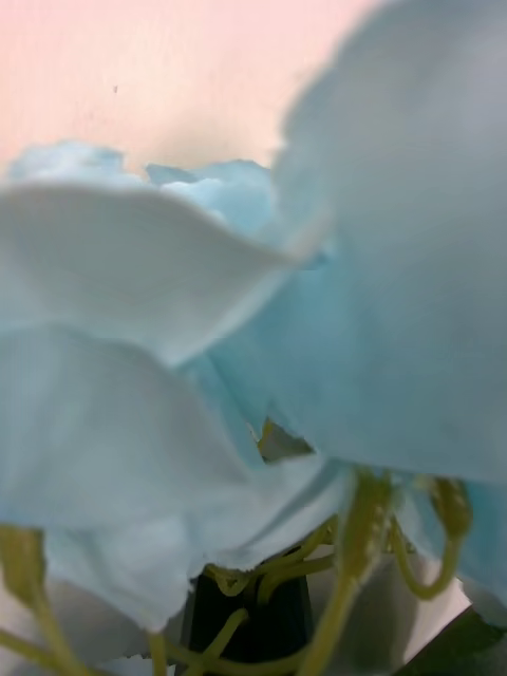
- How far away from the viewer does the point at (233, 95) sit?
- 10.0 cm.
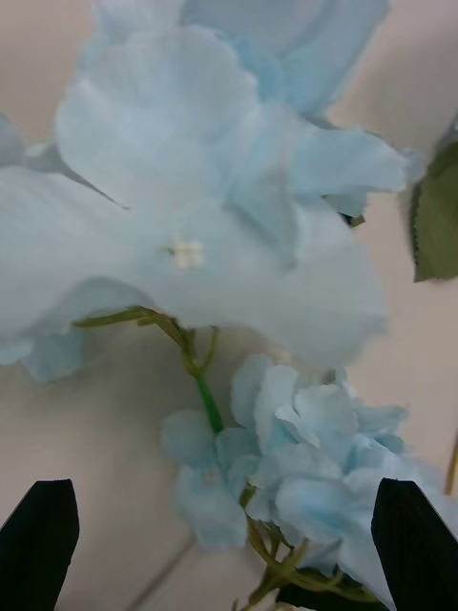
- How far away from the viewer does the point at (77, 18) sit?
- 16.8 cm.
